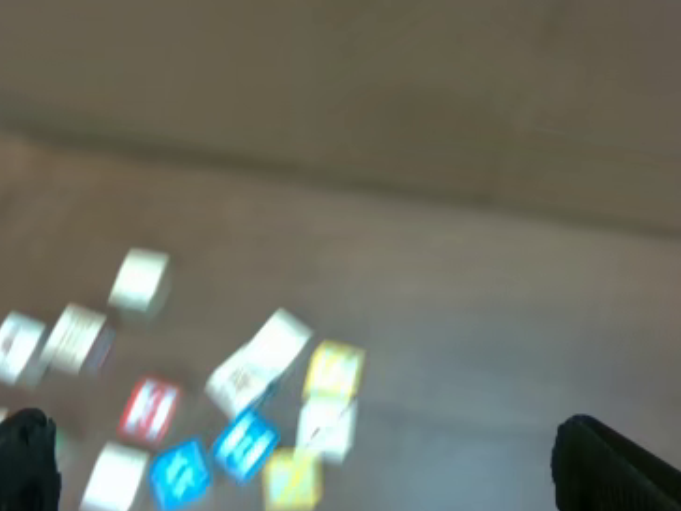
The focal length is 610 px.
Estimate depth: the spot at x=406, y=238. Answer: Looks like 460mm.
From where the camera sits, does the spot at x=414, y=58 lie nearer than the spot at x=573, y=281? Answer: Yes.
Distance of the spot at x=487, y=414 from the lens? Answer: The camera is 407mm from the spot at x=487, y=414.
How far back from the lens is the spot at x=128, y=341? Answer: Roughly 433mm from the viewpoint.
Which lies at the greater depth: the spot at x=317, y=472 or the spot at x=545, y=283? Answer: Looks like the spot at x=545, y=283.
